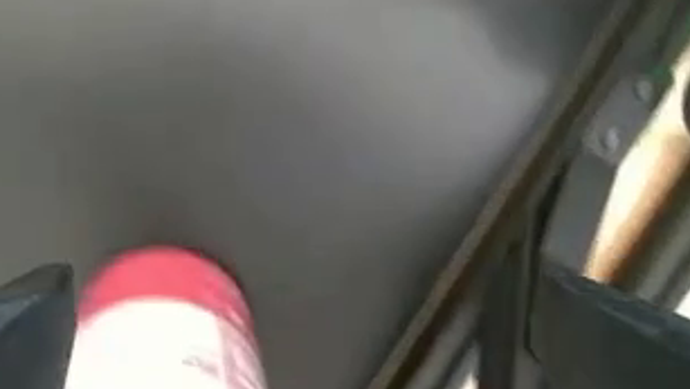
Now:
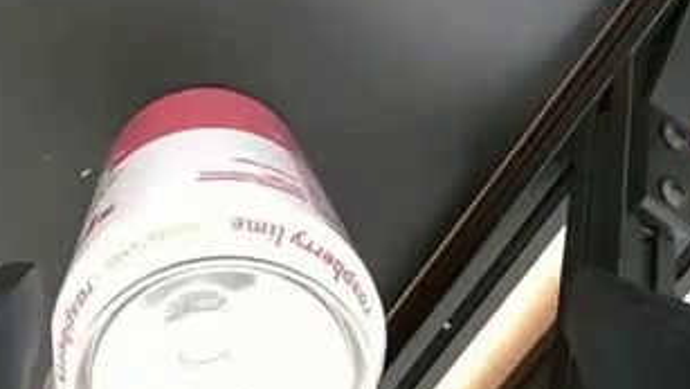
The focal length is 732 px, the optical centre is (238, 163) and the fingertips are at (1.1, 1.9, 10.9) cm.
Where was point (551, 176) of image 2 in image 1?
[470, 319]
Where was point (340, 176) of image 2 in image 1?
[289, 321]
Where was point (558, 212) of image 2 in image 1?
[478, 351]
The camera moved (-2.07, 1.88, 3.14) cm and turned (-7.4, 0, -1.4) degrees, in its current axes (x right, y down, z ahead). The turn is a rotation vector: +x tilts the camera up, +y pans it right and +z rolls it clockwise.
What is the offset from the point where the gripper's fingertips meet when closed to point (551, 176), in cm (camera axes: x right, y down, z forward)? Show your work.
In image 1: (470, 319)
Lens distortion: small
Corrected for the turn = (470, 319) rotated by (7.4, 0, 1.4) degrees = (463, 228)
Parallax in x = 463 - 551 = -88 px
Pixels from centre = 463 - 238 = 225 px
Depth = (focal length * move right - pixels from centre * move ahead) / parallax = (732 * (-2.07) - 225 * 3.14) / (-88) = (-1515.24 - 706.5) / (-88) = -2221.74 / (-88) = 25.2 cm
Right of the camera = (x - centre x) * depth / focal length = (551 - 238) * 25.2 / 732 = 10.8 cm
Down from the camera = (y - centre y) * depth / focal length = (176 - 163) * 25.2 / 732 = 0.4 cm
Offset = (right, down, depth) - fingertips = (10.8, 0.4, 25.2) - (1.1, 1.9, 10.9) = (9.7, -1.5, 14.3) cm
Between the fingers? no
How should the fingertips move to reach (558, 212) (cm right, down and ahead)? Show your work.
In image 1: (478, 351)
Lens distortion: small
Corrected for the turn = (478, 351) rotated by (7.4, 0, 1.4) degrees = (469, 259)
Parallax in x = 469 - 558 = -89 px
Pixels from centre = 469 - 238 = 231 px
Depth = (focal length * move right - pixels from centre * move ahead) / parallax = (732 * (-2.07) - 231 * 3.14) / (-89) = (-1515.24 - 725.34) / (-89) = -2240.58 / (-89) = 25.2 cm
Right of the camera = (x - centre x) * depth / focal length = (558 - 238) * 25.2 / 732 = 11.0 cm
Down from the camera = (y - centre y) * depth / focal length = (212 - 163) * 25.2 / 732 = 1.7 cm
Offset = (right, down, depth) - fingertips = (11.0, 1.7, 25.2) - (1.1, 1.9, 10.9) = (9.9, -0.2, 14.3) cm
Between the fingers? no
